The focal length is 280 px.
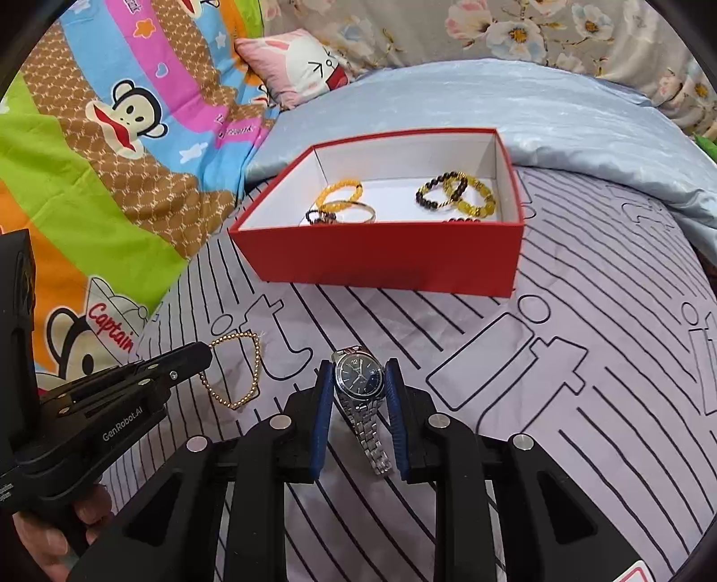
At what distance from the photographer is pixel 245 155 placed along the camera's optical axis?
44.6 cm

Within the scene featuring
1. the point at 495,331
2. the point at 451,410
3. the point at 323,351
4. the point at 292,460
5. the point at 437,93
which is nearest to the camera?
the point at 292,460

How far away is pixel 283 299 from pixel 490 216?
8.22 inches

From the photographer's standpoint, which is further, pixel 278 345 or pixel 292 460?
pixel 278 345

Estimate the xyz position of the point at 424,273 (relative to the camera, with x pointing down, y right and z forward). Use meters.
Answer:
(-0.019, 0.045, 0.189)

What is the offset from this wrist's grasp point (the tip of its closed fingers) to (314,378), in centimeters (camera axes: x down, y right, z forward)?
(1.8, -3.2, 5.7)

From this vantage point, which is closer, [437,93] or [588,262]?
[588,262]

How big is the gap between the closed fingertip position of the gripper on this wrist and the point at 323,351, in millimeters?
74

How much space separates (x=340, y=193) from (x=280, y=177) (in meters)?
0.086

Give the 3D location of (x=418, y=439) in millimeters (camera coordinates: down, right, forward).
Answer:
(41, 17, 73)

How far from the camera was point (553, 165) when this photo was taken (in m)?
0.254

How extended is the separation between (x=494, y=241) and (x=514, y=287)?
0.188 ft

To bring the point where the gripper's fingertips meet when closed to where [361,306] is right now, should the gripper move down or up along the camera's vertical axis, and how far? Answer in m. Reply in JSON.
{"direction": "up", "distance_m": 0.032}

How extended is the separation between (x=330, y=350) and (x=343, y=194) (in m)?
0.215

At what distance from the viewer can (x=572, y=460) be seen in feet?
0.338

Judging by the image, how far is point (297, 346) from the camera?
8.14 inches

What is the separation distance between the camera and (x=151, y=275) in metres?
0.316

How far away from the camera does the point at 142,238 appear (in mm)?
322

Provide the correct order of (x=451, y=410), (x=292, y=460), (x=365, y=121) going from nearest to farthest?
(x=292, y=460) → (x=451, y=410) → (x=365, y=121)

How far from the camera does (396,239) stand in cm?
17.0

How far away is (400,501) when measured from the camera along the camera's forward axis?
12.3 cm

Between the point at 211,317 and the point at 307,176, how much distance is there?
0.664 feet

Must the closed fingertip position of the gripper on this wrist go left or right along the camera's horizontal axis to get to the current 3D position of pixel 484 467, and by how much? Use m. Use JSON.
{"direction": "right", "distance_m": 0.035}

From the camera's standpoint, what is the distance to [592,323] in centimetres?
14.6

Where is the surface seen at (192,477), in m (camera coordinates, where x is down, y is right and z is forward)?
(0.046, -0.044, 0.051)

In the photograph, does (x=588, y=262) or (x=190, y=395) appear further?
(x=190, y=395)

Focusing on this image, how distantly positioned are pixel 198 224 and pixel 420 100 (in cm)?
50.0
